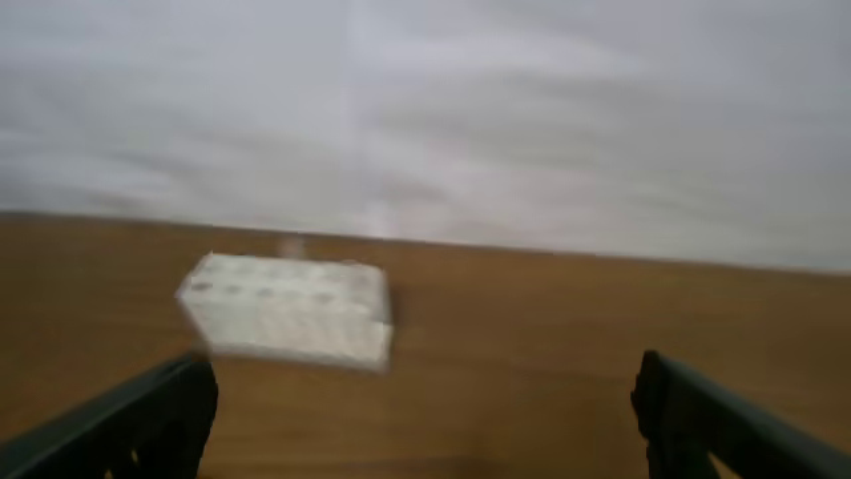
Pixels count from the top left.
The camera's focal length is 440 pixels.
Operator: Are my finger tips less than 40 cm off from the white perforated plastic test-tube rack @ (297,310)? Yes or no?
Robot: yes
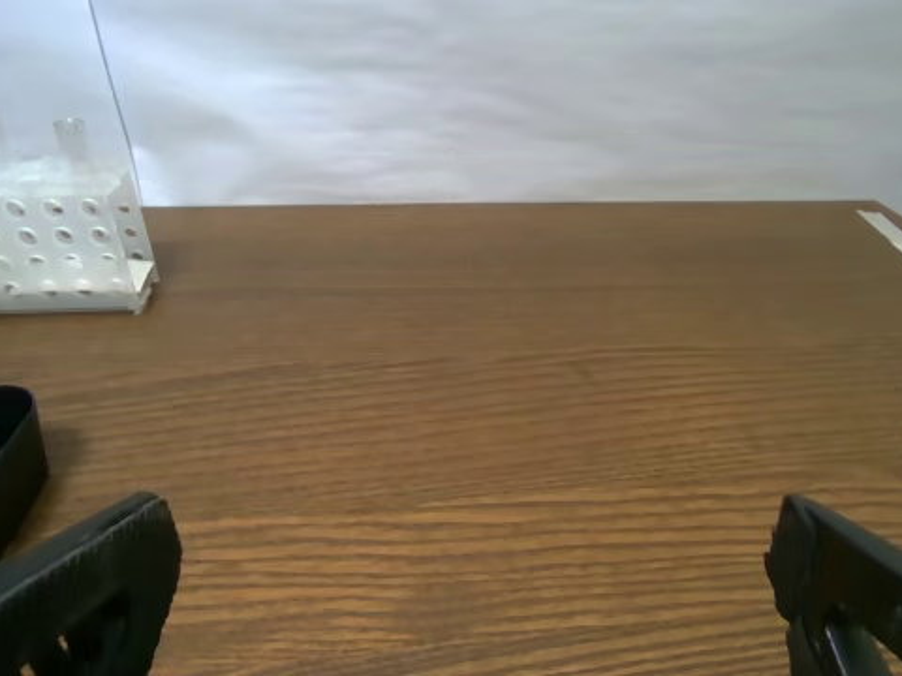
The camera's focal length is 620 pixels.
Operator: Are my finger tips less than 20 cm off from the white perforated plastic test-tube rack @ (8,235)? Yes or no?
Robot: no
